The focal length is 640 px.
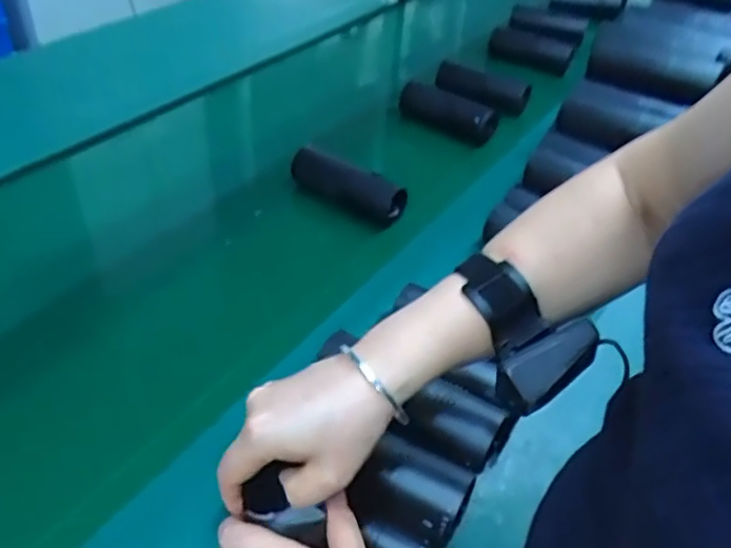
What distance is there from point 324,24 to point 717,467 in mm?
1474

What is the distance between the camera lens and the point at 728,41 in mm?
927

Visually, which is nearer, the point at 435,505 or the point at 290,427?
the point at 290,427

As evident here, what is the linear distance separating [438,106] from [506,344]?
0.785 meters

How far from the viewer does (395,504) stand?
46.8cm

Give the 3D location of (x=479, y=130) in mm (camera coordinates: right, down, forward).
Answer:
(190, -240, 1061)

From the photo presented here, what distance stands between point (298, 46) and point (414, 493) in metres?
1.221

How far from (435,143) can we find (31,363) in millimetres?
661

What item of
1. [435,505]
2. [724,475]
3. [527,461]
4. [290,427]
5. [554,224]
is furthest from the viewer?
[527,461]

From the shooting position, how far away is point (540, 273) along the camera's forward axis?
39.2 cm

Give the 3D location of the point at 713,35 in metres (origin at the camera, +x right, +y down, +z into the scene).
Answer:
(0.518, -0.355, 0.946)

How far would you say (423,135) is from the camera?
41.40 inches

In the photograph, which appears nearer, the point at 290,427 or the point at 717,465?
the point at 717,465

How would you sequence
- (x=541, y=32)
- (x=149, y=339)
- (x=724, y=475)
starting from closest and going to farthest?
1. (x=724, y=475)
2. (x=149, y=339)
3. (x=541, y=32)

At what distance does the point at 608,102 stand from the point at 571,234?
1.877 ft

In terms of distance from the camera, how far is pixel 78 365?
2.410 feet

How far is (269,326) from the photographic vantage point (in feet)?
2.631

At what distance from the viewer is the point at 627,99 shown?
875 mm

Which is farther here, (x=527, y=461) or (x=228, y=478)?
(x=527, y=461)

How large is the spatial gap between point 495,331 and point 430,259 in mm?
423

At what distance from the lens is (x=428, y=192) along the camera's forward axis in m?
0.896

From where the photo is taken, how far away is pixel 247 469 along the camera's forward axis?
1.211 feet

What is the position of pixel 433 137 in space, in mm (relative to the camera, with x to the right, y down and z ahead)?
(112, -224, 1046)
